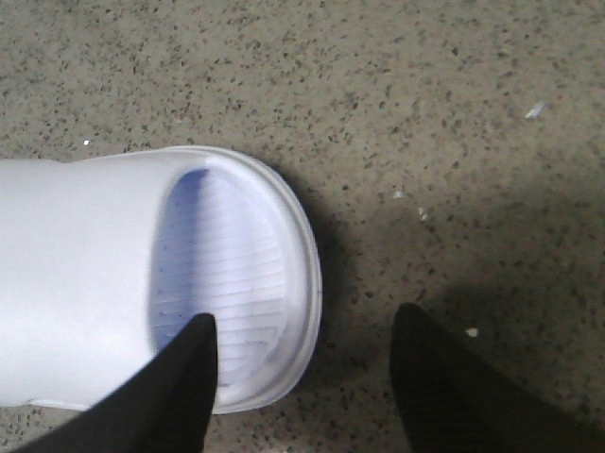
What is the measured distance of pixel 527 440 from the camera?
0.06 metres

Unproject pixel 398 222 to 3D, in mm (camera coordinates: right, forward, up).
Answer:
(33, 164, -2)

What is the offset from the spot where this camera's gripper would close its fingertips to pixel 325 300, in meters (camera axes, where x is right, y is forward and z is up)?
(0.006, 0.049, 0.002)

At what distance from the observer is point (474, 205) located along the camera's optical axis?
0.16 m

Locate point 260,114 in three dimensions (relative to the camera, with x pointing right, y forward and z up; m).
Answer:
(-0.019, 0.197, 0.044)

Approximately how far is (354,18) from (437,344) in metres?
0.15

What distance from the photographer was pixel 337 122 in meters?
0.18

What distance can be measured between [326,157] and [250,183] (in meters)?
0.04

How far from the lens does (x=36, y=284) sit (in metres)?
0.14

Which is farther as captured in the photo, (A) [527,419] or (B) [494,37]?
(B) [494,37]

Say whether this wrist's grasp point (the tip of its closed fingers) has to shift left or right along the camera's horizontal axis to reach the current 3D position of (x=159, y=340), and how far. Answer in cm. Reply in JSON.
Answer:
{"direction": "left", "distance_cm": 4.5}

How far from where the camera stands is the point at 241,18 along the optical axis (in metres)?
0.22

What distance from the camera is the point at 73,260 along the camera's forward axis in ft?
0.48

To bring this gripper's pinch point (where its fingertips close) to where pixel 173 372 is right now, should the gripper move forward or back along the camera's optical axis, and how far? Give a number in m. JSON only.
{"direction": "back", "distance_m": 0.033}

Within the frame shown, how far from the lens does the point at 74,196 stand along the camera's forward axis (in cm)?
15.6

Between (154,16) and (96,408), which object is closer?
(96,408)

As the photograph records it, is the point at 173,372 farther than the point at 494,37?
No

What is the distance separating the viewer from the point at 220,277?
16.3 cm

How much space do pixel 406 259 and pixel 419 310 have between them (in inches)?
2.02

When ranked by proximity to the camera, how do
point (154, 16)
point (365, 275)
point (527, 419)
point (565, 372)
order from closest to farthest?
point (527, 419), point (565, 372), point (365, 275), point (154, 16)

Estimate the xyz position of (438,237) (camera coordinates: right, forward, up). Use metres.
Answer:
(0.045, 0.158, -0.007)

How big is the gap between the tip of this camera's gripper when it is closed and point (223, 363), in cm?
4.4

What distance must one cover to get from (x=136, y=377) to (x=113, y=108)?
0.17 meters

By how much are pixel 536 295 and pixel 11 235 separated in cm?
16.7

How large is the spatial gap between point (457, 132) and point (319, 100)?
5.6cm

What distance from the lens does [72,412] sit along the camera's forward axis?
7.25 inches

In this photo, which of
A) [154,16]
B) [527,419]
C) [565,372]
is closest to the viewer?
[527,419]
